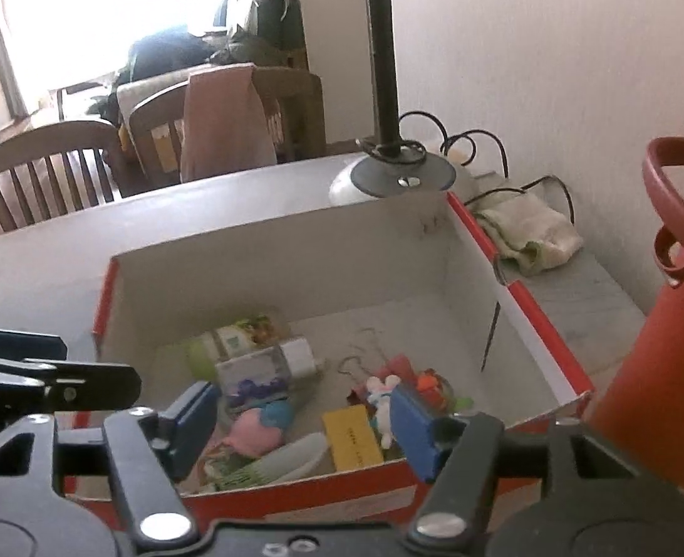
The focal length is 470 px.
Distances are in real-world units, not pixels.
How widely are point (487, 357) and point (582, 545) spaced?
0.289m

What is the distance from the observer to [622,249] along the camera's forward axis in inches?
17.87

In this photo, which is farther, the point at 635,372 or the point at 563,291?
the point at 563,291

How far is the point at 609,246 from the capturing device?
1.560 ft

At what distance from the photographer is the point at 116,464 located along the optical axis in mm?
67

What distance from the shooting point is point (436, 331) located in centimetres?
38.3

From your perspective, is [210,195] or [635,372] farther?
[210,195]

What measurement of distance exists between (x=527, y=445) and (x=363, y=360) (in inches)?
11.18

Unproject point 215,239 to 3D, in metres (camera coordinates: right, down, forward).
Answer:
(-0.094, -0.029, 0.340)

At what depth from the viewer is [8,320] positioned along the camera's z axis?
432mm

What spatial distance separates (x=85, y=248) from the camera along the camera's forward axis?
0.525 m

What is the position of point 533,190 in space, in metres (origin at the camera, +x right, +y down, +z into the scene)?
(0.264, -0.120, 0.593)

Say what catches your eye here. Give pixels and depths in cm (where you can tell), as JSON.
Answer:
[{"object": "crumpled cloth", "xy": [528, 231], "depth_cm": 46.1}, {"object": "yellow packet", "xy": [354, 439], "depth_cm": 27.9}, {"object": "blue whale", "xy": [277, 413], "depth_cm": 28.0}, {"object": "white rabbit toy", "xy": [379, 400]}]

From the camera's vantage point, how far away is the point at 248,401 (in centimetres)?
30.6

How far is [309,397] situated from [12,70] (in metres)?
4.938

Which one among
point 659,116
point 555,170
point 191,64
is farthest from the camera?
point 191,64

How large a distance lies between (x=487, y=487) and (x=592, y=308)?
0.385 m

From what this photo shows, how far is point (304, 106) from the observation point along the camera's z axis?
99.5cm
